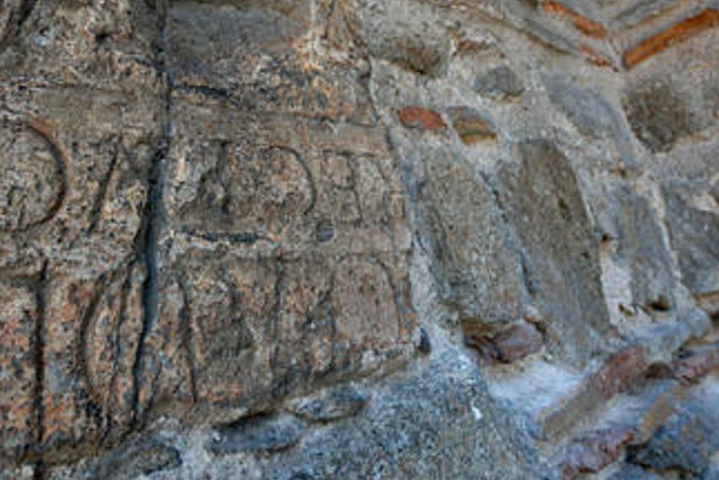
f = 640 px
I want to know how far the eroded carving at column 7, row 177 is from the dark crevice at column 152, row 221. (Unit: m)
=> approx. 0.136m
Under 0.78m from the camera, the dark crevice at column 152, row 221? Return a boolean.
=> true
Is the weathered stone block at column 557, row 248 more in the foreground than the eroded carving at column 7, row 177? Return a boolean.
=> false
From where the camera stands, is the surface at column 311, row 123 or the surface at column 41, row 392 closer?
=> the surface at column 41, row 392
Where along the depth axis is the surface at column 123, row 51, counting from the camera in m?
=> approx. 0.646m
